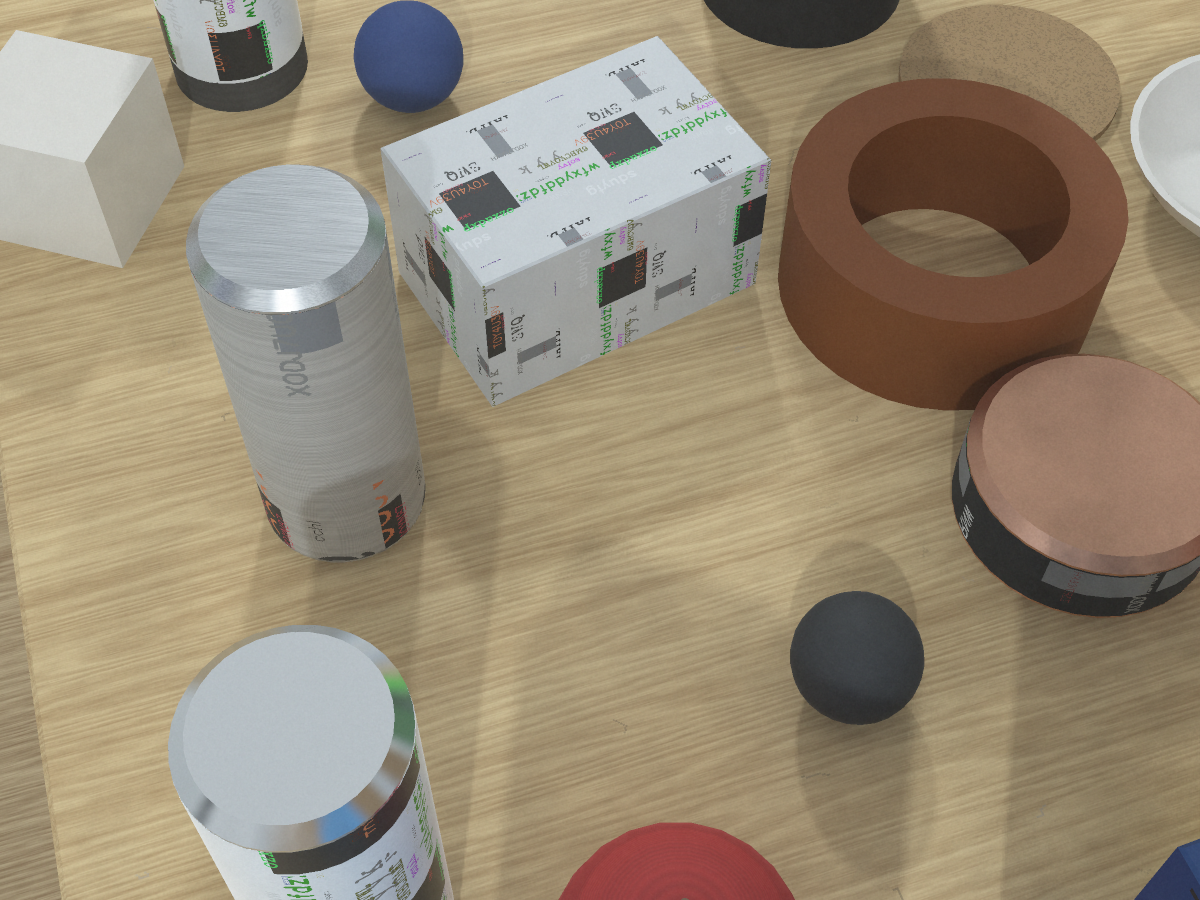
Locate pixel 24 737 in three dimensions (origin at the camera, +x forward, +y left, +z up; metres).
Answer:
(1.135, 0.409, -0.204)

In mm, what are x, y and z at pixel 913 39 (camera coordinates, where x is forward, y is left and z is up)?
(659, -129, 169)

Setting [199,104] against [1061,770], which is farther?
[199,104]

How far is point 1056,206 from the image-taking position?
56.2 cm

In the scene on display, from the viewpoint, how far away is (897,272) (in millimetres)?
528

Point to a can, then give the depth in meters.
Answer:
(1083, 485), 0.496 meters

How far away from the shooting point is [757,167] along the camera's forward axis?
534 mm

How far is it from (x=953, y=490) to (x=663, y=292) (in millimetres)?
121

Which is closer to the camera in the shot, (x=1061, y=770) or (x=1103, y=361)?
(x=1061, y=770)

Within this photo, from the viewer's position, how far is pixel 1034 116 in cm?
57.0

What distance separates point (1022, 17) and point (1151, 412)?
0.751ft

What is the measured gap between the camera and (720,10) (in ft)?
2.19

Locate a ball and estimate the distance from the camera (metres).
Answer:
[857, 657], 0.459 metres

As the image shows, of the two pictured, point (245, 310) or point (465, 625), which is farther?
point (465, 625)

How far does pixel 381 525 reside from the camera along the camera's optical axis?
505 mm

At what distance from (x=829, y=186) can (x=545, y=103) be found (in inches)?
4.01

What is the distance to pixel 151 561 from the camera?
519mm

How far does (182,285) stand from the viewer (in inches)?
23.09
